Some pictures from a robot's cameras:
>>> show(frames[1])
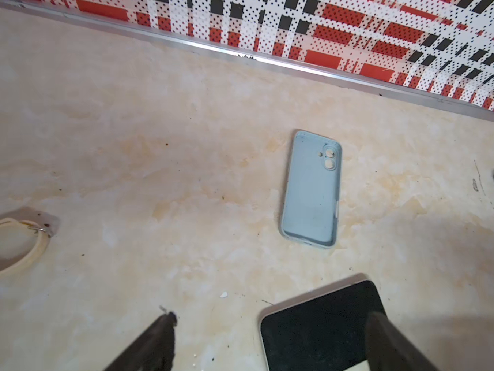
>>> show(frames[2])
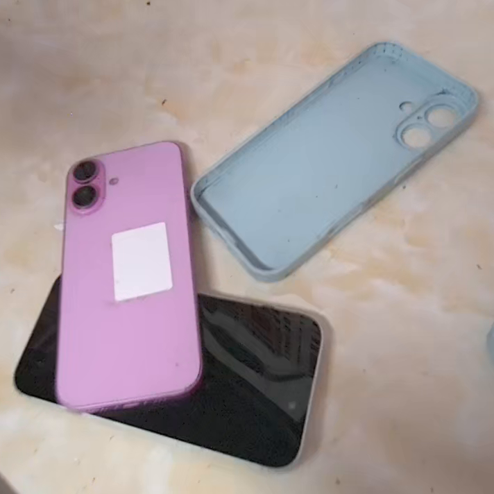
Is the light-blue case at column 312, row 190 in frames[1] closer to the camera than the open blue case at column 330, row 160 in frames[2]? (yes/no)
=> no
